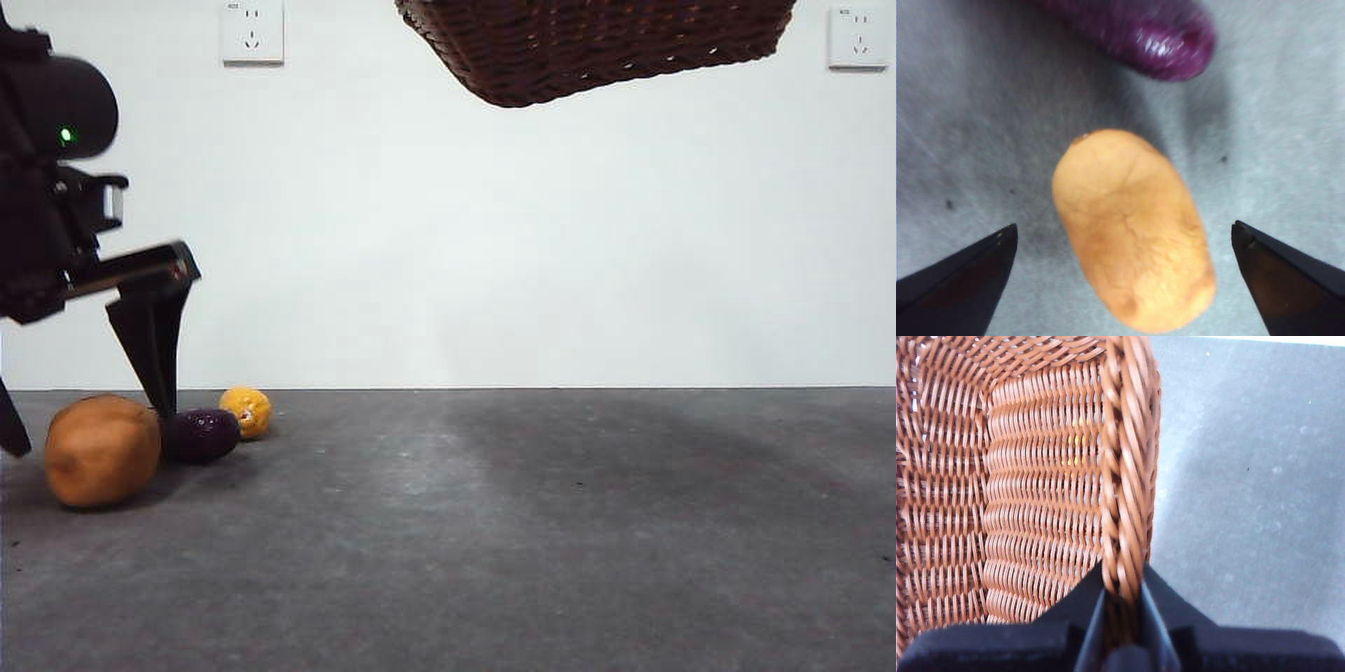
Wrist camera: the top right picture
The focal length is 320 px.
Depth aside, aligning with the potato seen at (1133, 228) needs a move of 3 millimetres right and 9 millimetres up.
